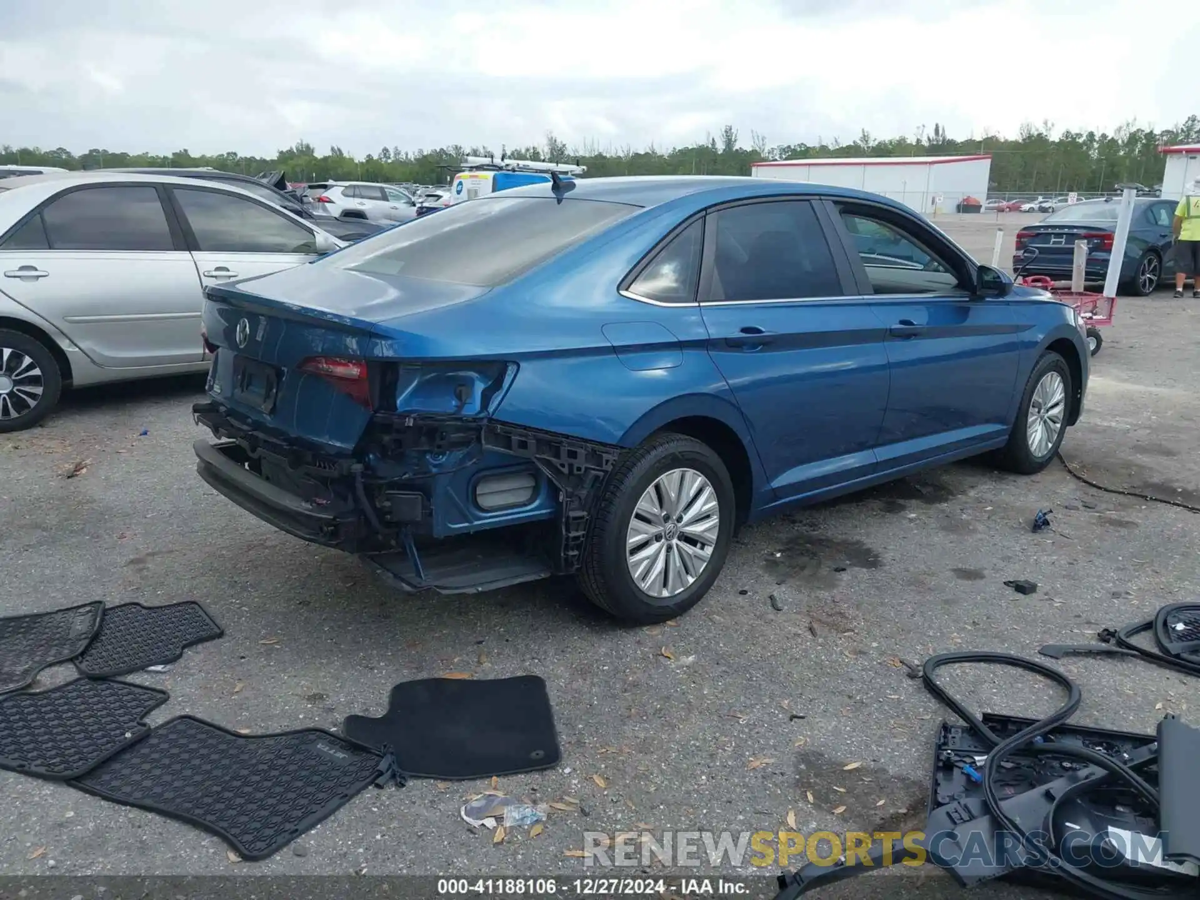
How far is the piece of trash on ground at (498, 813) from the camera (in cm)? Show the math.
Edge pixels: (460, 810), (546, 810)
Actual span ~ 25.2 cm
Span in the image = 546 - 460 = 86 px
Focal length ~ 990 px
Depth = focal length * actual span / span in the image = 990 * 25.2 / 86 = 290.1 cm
